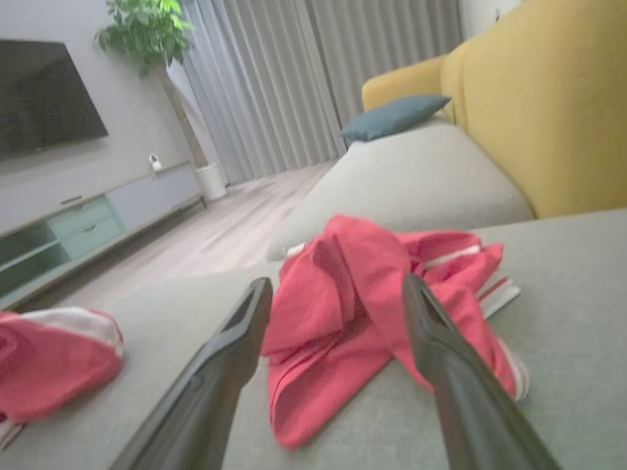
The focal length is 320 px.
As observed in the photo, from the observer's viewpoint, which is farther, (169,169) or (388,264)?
(169,169)

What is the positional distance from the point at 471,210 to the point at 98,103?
3.234 m

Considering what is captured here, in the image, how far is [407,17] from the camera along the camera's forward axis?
3.169 metres

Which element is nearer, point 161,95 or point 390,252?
point 390,252

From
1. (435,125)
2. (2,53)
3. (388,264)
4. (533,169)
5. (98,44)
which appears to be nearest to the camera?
(388,264)

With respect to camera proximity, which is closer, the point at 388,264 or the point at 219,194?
the point at 388,264

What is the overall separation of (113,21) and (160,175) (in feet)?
5.049

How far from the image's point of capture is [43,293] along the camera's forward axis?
2.261m

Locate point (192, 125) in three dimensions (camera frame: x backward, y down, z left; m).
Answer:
(-3.762, -1.218, 1.336)

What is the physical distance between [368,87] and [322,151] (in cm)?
120.6

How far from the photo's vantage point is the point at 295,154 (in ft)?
13.041

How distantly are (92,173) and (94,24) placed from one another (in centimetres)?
135.1

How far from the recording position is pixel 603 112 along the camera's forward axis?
0.417 metres

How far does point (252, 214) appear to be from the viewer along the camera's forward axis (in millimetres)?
2525

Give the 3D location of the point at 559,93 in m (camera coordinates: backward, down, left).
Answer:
(-0.452, -0.207, -0.355)

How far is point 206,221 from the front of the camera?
2801 millimetres

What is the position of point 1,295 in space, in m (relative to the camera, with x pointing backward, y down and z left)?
(-1.743, 0.324, 1.676)

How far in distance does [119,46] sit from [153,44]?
0.932 feet

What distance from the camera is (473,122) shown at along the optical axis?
3.970ft

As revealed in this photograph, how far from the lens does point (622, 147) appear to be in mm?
420

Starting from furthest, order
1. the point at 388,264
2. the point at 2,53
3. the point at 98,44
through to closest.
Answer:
the point at 98,44 > the point at 2,53 > the point at 388,264

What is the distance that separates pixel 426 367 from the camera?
0.266 ft

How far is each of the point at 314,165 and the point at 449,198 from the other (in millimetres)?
3396
